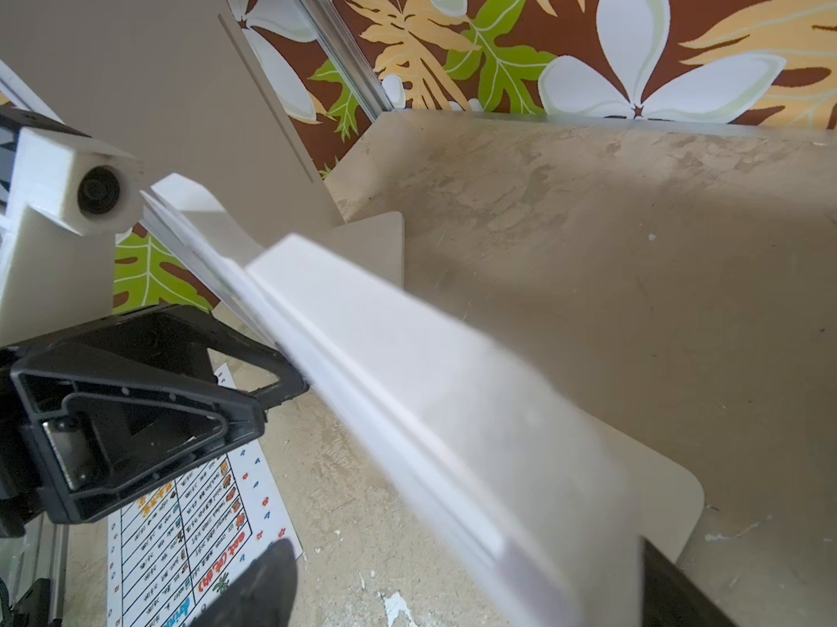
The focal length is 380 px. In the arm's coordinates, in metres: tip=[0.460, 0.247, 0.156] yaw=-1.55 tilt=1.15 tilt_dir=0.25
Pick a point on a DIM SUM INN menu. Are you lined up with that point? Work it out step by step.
DIM SUM INN menu: at (189, 535)
Spot straight below the gripper: (582, 604)
Offset right in the picture ≈ -0.366 m
Offset up in the picture ≈ 0.061 m
Picture right, in the arm's axes = (cos(yaw), sin(yaw)) = (cos(-1.55), sin(-1.55)) = (0.021, -1.000)
Picture up, in the arm's axes = (-sin(yaw), cos(yaw)) = (1.000, 0.021)
Move = offset right × picture right + offset up × picture up = -0.366 × (0.021, -1.000) + 0.061 × (1.000, 0.021) = (0.053, 0.367) m
Target = tip + move = (0.460, 0.247) + (0.053, 0.367) = (0.513, 0.614) m
Distance to move = √(0.053² + 0.367²) = 0.371 m
Lined up (within 0.02 m)? 0.371 ≥ 0.02, so no
